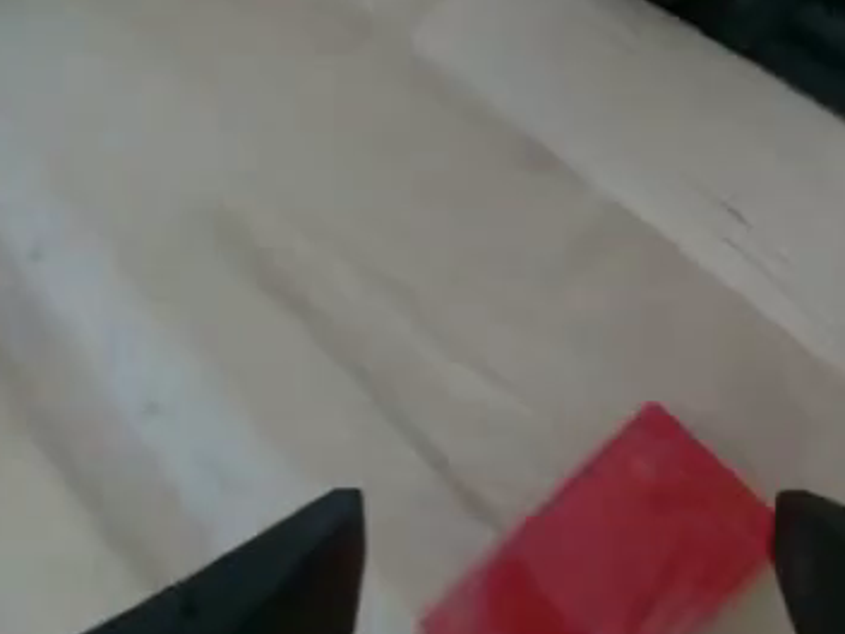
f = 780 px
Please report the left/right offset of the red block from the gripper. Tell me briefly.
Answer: About 10 millimetres to the right.
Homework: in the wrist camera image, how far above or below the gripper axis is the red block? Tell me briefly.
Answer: Move 26 millimetres down.
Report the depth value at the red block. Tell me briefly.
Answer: About 137 millimetres.
